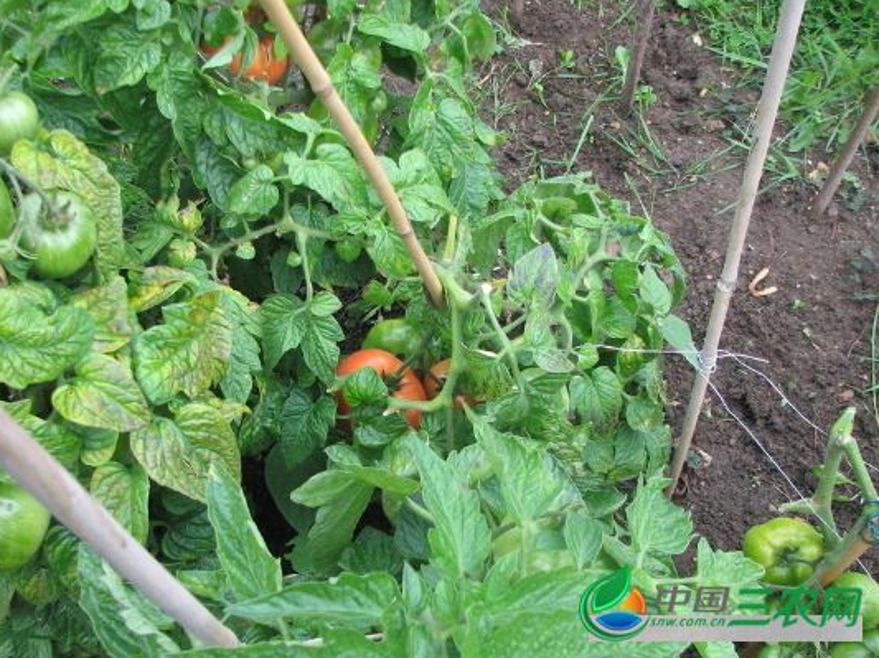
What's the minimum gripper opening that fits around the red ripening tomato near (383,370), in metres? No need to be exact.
Approx. 0.08 m

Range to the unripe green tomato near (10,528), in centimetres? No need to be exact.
Approx. 84 cm

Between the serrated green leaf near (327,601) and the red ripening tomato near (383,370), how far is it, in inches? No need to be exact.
Approx. 16 in

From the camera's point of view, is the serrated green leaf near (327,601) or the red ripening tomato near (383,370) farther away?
The red ripening tomato

